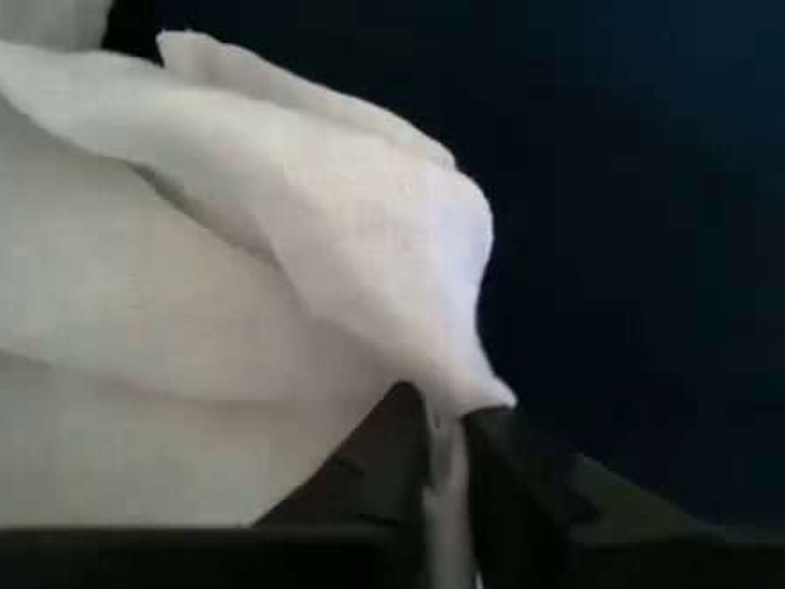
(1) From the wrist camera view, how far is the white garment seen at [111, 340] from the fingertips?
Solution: About 70 millimetres
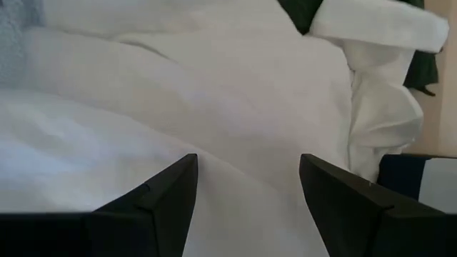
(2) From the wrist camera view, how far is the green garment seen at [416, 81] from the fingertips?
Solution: About 275 millimetres
